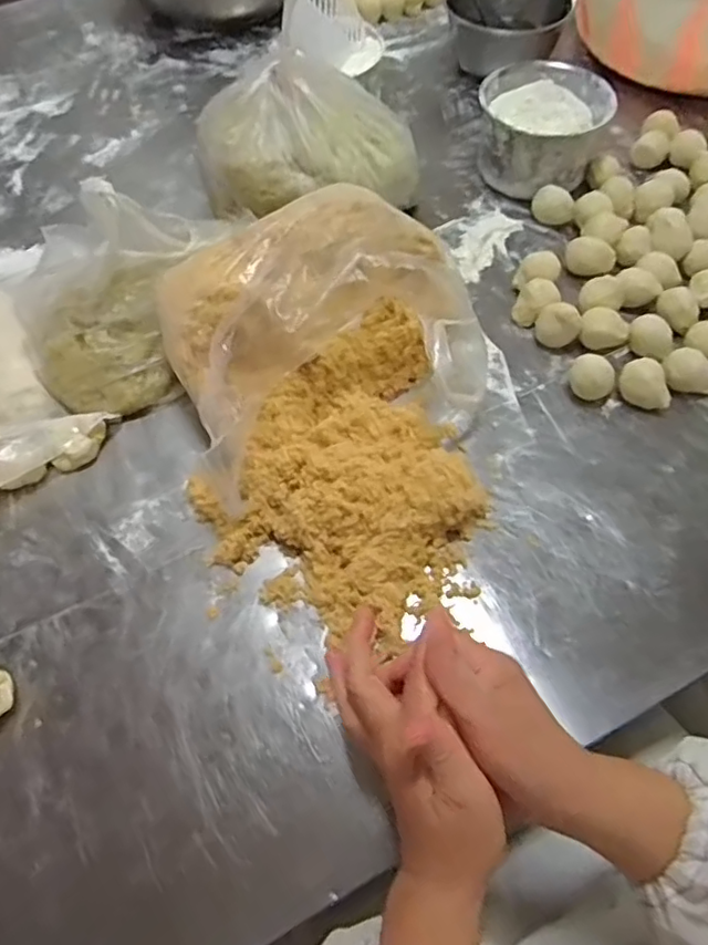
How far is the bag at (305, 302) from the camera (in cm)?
57.9
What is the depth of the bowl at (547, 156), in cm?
76.4
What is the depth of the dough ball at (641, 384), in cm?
60.8
